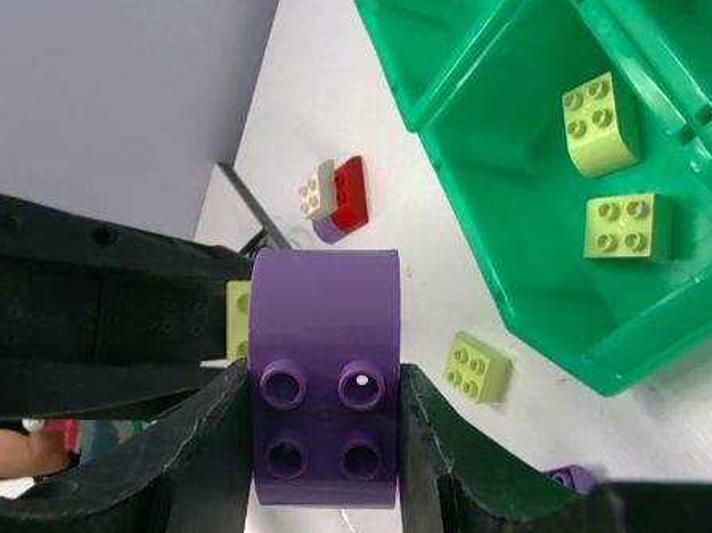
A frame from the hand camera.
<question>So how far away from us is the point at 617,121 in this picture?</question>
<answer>approx. 332 millimetres</answer>
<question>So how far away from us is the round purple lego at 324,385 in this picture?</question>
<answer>approx. 132 millimetres</answer>
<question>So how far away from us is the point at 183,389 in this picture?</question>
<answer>approx. 230 millimetres</answer>
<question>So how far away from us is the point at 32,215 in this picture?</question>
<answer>approx. 223 millimetres</answer>
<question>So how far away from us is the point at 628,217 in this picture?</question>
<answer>approx. 320 millimetres</answer>
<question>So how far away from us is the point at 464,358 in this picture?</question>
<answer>approx. 418 millimetres</answer>
